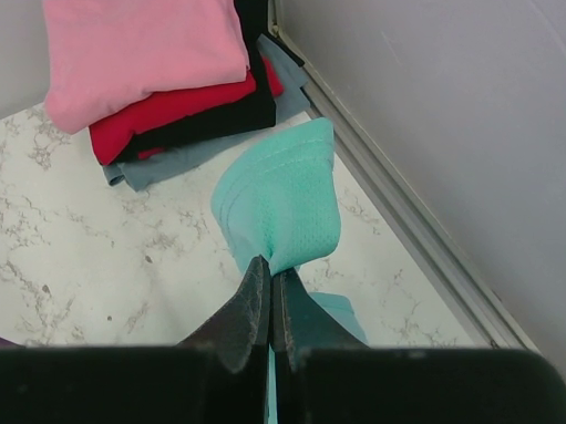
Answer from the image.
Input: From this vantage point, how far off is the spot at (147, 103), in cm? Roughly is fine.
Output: 49 cm
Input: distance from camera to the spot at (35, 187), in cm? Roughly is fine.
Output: 60 cm
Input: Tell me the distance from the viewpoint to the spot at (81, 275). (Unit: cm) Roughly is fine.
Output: 53 cm
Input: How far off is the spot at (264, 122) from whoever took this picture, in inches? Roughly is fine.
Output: 22 in
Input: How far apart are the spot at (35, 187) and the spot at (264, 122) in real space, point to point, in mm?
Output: 333 mm
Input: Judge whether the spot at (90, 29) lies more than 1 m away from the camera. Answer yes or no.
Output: no
